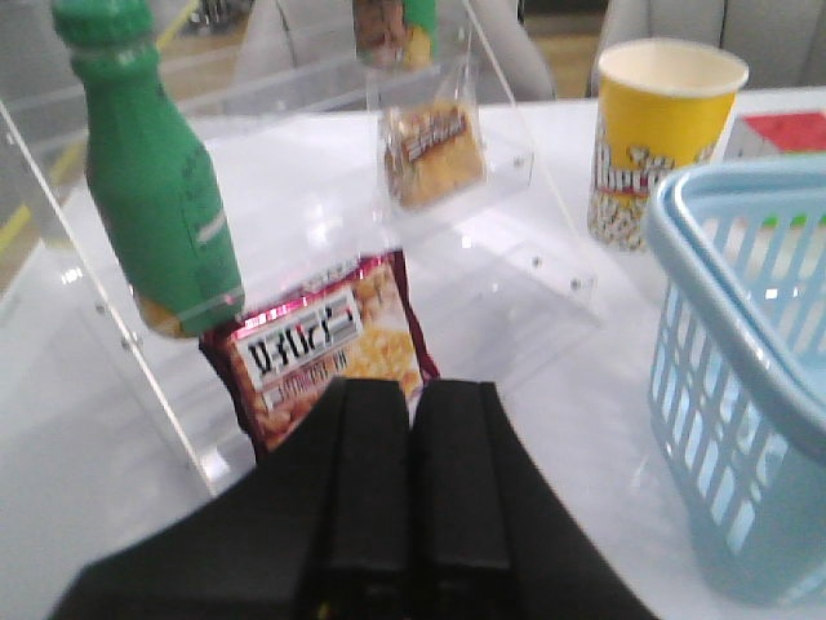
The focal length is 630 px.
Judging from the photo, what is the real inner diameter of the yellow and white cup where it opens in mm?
101
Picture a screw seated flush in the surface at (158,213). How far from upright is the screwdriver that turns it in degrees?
87
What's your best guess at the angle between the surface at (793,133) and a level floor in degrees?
2
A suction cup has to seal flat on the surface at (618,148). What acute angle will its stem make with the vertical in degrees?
87
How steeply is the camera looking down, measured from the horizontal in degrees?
42
